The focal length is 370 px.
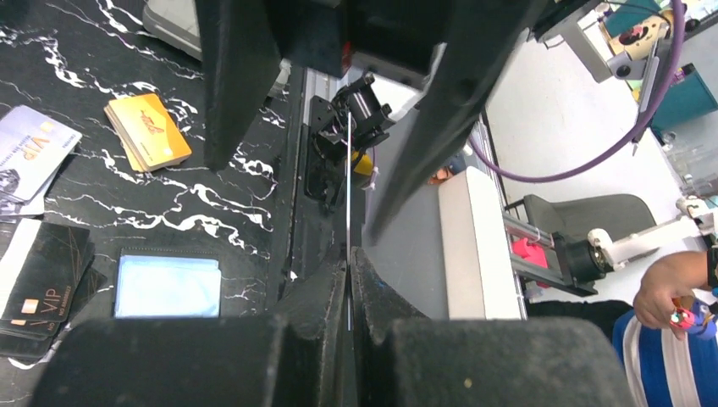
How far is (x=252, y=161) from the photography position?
51.2cm

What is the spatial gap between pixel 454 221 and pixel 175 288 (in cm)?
50.1

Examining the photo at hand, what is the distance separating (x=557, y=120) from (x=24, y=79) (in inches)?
107.34

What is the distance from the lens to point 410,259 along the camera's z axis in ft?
2.09

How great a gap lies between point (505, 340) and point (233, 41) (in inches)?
6.52

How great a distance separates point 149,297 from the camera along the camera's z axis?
0.36m

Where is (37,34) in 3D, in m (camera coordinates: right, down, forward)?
(-0.346, -0.190, 0.398)

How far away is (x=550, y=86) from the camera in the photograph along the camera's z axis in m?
2.57

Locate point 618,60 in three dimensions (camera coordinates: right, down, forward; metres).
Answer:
(0.550, -0.302, 0.746)

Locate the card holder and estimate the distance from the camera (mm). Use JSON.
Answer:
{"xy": [167, 286], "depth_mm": 374}

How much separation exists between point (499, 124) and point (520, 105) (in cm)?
19.0

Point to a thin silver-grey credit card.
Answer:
(348, 186)

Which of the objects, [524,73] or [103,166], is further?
[524,73]

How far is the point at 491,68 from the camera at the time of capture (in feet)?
0.41

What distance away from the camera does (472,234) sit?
657 mm

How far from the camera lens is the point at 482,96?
0.433 feet

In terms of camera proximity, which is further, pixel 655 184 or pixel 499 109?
pixel 499 109

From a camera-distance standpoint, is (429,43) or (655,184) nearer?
(429,43)

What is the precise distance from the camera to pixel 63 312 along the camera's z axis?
12.22 inches
